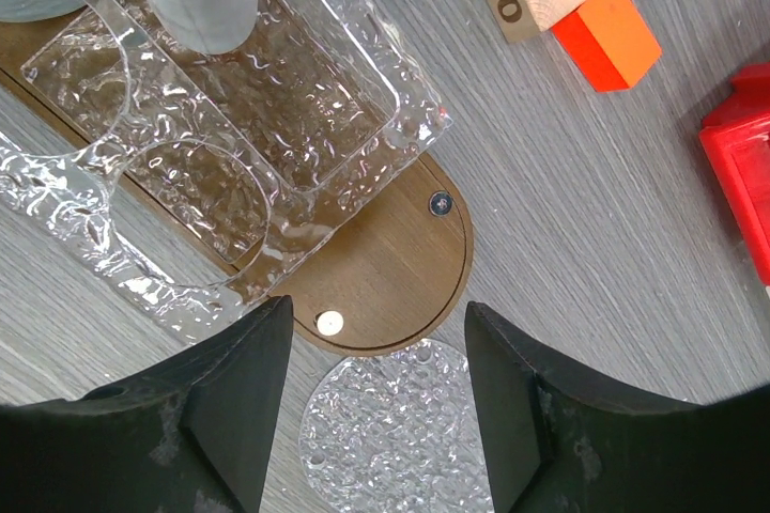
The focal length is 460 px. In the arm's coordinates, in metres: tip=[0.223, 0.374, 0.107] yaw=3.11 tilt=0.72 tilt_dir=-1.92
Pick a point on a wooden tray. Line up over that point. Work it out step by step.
Wooden tray: pixel (396, 259)
Where the gripper would land: (339, 266)
Error right in the image ≈ 0.027 m
Error up in the image ≈ 0.002 m
Image right, in the arm's axes = (cos(yaw), sin(yaw)) = (cos(3.11), sin(3.11)) = (-1.000, 0.032)
Image up, in the arm's axes = (-sin(yaw), cos(yaw)) = (-0.032, -1.000)
Move = error right × image right + error up × image up = 0.027 × (-1.000, 0.032) + 0.002 × (-0.032, -1.000) = (-0.027, -0.001) m
Target = tip + move = (0.223, 0.374) + (-0.027, -0.001) = (0.196, 0.373) m
Length of the move = √((-0.027)² + (-0.001)²) = 0.027 m
Already lined up (within 0.02 m)? 0.027 ≥ 0.02, so no
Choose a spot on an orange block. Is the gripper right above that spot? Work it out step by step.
Orange block: pixel (606, 37)
Where the gripper would land: (339, 266)
Error right in the image ≈ 0.132 m
Error up in the image ≈ 0.106 m
Image right, in the arm's axes = (cos(yaw), sin(yaw)) = (cos(3.11), sin(3.11)) = (-1.000, 0.032)
Image up, in the arm's axes = (-sin(yaw), cos(yaw)) = (-0.032, -1.000)
Move = error right × image right + error up × image up = 0.132 × (-1.000, 0.032) + 0.106 × (-0.032, -1.000) = (-0.135, -0.102) m
Target = tip + move = (0.223, 0.374) + (-0.135, -0.102) = (0.088, 0.272) m
Length of the move = √((-0.135)² + (-0.102)²) = 0.169 m
Lined up (within 0.02 m)? 0.169 ≥ 0.02, so no
